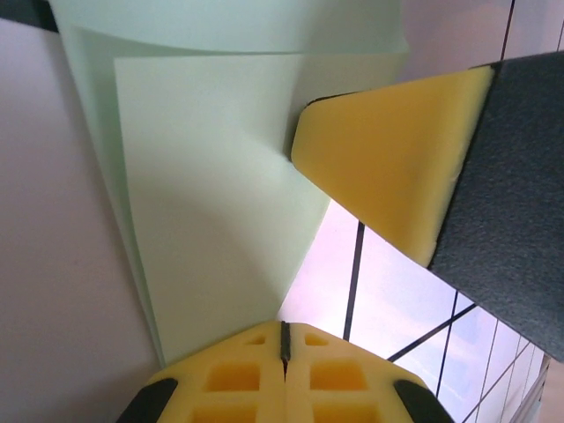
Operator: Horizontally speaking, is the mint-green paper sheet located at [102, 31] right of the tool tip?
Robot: No
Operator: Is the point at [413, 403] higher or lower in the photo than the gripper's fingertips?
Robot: Lower
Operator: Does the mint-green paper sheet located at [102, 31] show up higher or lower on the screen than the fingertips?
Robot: Higher
